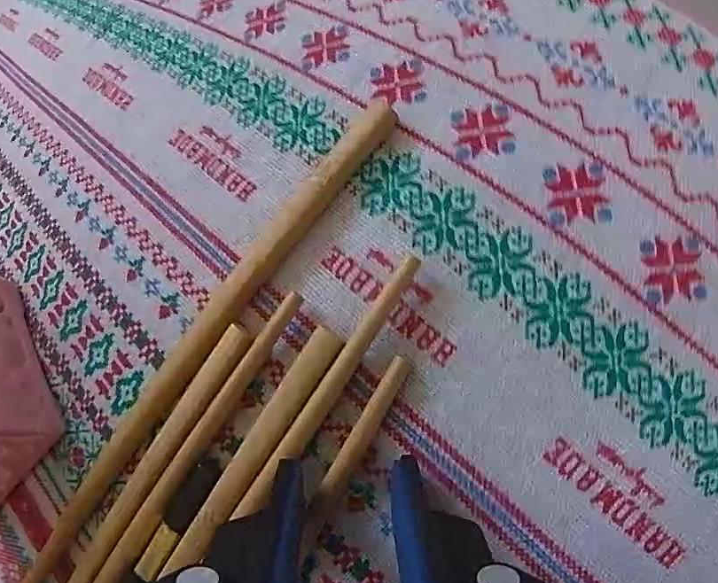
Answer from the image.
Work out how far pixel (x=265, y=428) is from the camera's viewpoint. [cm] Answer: Looks like 12.8 cm.
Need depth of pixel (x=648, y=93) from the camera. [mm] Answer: Estimated at 118 mm.
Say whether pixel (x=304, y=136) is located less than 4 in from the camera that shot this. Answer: no
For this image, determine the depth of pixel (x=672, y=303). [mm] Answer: It's roughly 107 mm from the lens.
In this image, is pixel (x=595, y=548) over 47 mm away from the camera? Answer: yes
